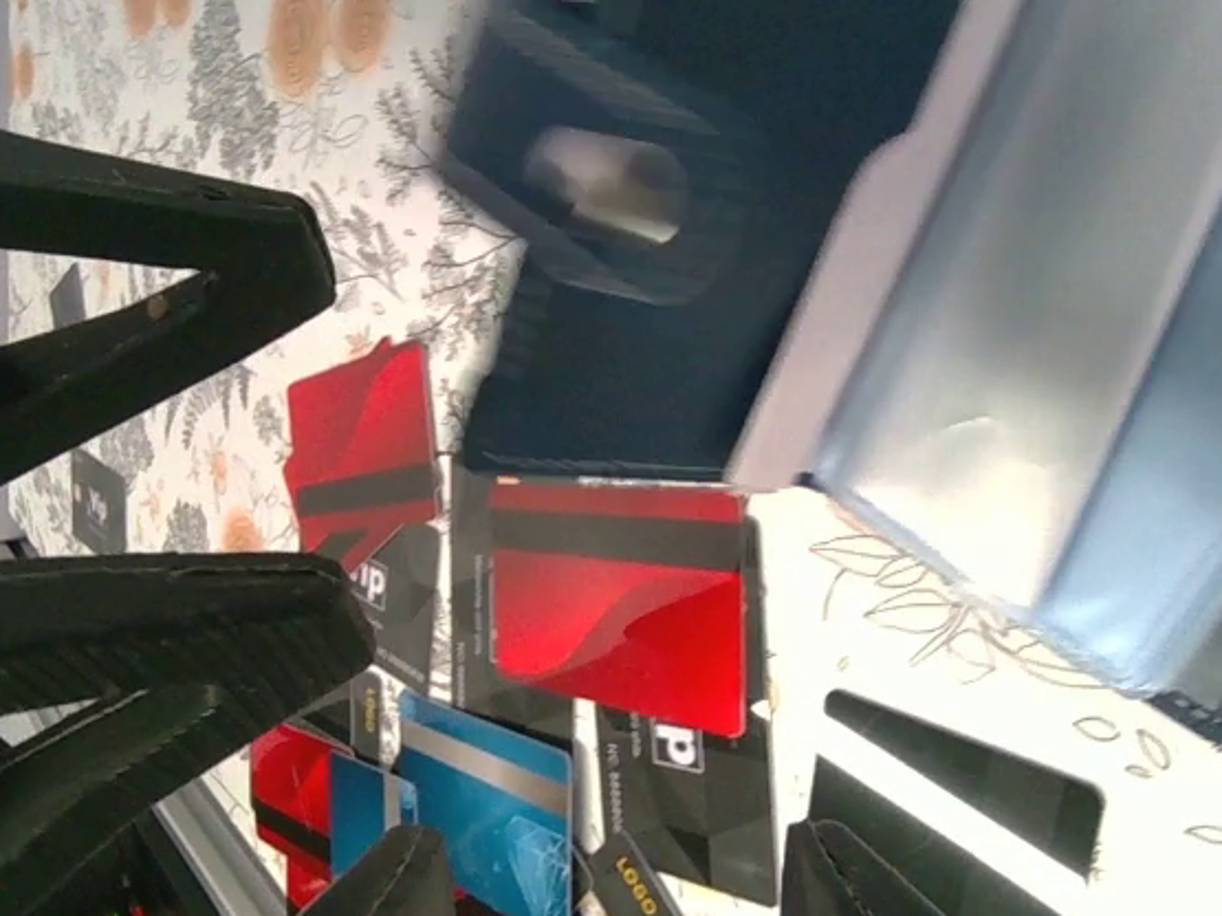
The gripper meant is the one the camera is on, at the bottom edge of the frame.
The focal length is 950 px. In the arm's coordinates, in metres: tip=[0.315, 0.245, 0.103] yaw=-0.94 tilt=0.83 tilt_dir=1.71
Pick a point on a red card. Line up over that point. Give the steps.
Red card: at (362, 461)
Going straight down, the gripper lands at: (1021, 695)
Offset right in the picture: about -0.211 m
Offset up in the picture: about 0.040 m
Picture right, in the arm's axes = (cos(yaw), sin(yaw)) = (cos(-0.94), sin(-0.94)) = (0.590, -0.808)
Picture up, in the arm's axes = (-sin(yaw), cos(yaw)) = (0.808, 0.590)
Move = offset right * picture right + offset up * picture up = -0.211 * (0.590, -0.808) + 0.040 * (0.808, 0.590) = (-0.092, 0.194) m
Target = tip + move = (0.315, 0.245) + (-0.092, 0.194) = (0.223, 0.439) m
Length of the move = sqrt((-0.092)^2 + 0.194^2) = 0.215 m
Lined up already (within 0.02 m)? 0.215 >= 0.02, so no
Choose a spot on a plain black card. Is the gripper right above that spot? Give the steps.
Plain black card: at (1042, 804)
Going straight down, the gripper lands at: (1021, 695)
Offset right in the picture: about 0.004 m
Offset up in the picture: about -0.019 m
Picture right, in the arm's axes = (cos(yaw), sin(yaw)) = (cos(-0.94), sin(-0.94)) = (0.590, -0.808)
Picture up, in the arm's axes = (-sin(yaw), cos(yaw)) = (0.808, 0.590)
Move = offset right * picture right + offset up * picture up = 0.004 * (0.590, -0.808) + (-0.019) * (0.808, 0.590) = (-0.013, -0.014) m
Target = tip + move = (0.315, 0.245) + (-0.013, -0.014) = (0.302, 0.231) m
Length of the move = sqrt((-0.013)^2 + (-0.014)^2) = 0.019 m
Lined up (within 0.02 m)? 0.019 < 0.02, so yes
